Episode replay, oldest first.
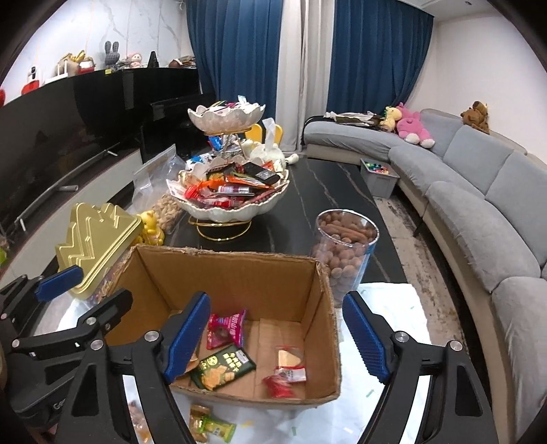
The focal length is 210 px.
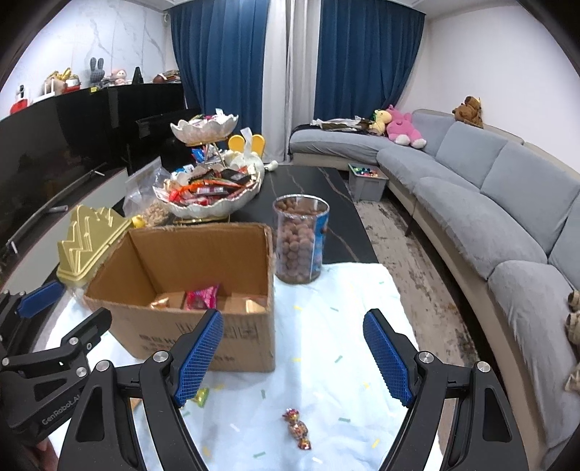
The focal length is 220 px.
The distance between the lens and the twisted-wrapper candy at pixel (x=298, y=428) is 20.2 cm.
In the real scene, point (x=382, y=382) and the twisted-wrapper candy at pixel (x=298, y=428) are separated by 13.6 cm, point to point.
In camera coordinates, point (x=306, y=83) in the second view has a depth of 200.2 cm.
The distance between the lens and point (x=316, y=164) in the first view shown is 88.1 cm.
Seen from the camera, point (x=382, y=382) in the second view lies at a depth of 26.0 cm.
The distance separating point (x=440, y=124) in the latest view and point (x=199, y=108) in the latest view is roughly 260.2 cm.
